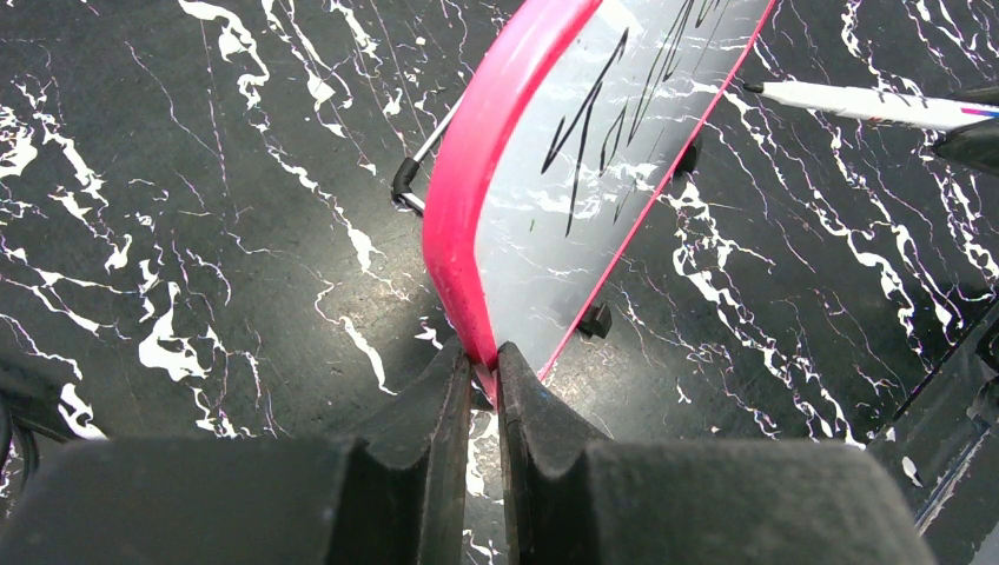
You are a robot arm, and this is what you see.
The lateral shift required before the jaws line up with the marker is 16.1 cm right.
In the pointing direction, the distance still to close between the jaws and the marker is 7.8 cm.
